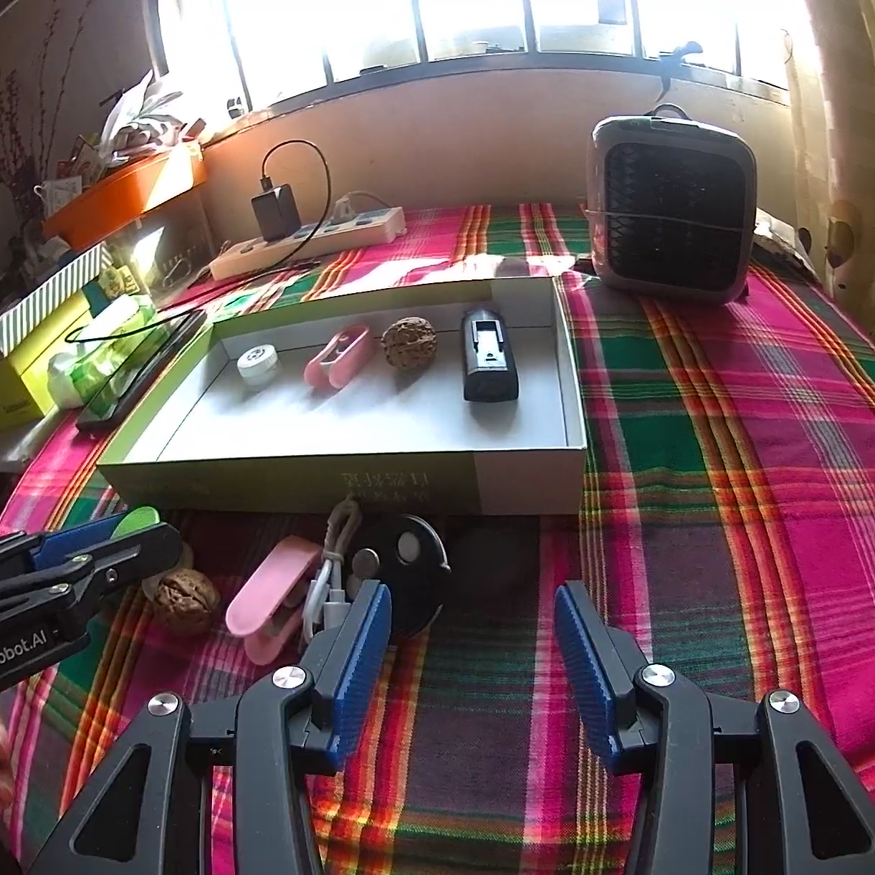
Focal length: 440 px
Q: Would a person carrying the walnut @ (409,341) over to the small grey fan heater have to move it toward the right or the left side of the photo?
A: Right
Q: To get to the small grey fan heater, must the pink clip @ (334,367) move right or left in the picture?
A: Right
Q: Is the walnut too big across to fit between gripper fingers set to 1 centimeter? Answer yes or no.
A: Yes
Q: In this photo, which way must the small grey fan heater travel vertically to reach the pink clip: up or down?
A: Down
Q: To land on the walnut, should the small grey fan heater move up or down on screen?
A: Down
